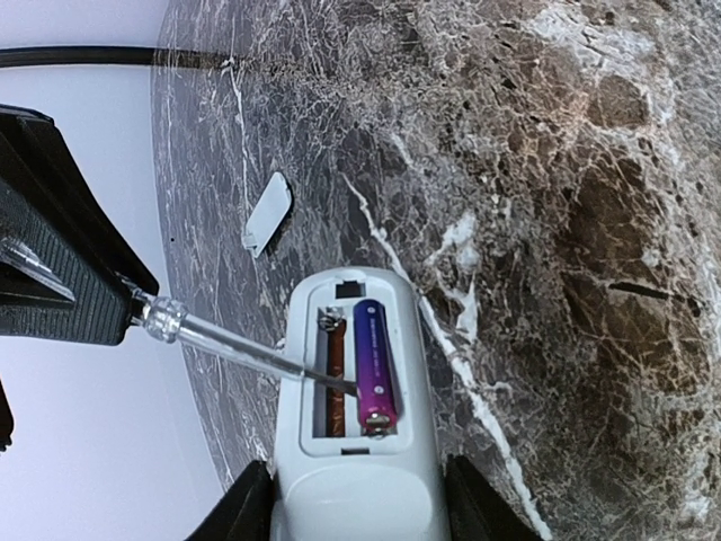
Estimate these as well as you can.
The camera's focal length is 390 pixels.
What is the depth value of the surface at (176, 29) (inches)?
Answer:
17.5 in
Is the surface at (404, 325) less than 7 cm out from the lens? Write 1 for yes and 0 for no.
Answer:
0
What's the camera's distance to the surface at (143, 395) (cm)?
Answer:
50.2 cm
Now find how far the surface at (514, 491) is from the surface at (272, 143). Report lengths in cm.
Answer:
22.2 cm
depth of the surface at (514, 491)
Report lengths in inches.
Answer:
4.6 in
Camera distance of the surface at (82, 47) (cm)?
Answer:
57.6 cm
